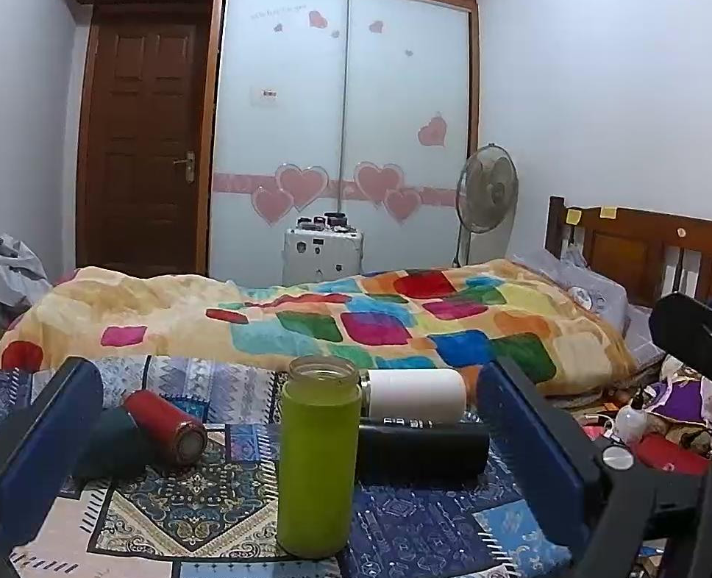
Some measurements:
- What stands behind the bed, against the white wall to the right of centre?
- an electric fan
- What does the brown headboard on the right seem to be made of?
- wood
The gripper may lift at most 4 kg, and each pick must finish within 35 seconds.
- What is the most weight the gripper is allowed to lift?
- The gripper may lift at most 4 kg.
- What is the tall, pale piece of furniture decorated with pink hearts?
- It is a wardrobe with sliding doors.
- Is the camera closer to the colourful quilt at x=327, y=325 than to the green cup at x=318, y=459? Answer in JSON.
- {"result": false}
